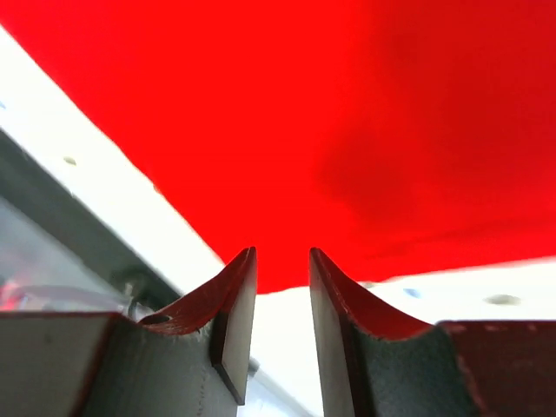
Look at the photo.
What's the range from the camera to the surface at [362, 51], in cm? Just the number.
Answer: 12.5
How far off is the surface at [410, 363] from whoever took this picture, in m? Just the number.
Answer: 0.042
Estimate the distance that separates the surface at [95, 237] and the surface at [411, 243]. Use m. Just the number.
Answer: 0.273
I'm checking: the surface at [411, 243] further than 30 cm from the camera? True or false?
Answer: False.
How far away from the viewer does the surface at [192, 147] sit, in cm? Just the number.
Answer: 18.7
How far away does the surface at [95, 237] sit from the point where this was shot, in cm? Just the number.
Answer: 31.1
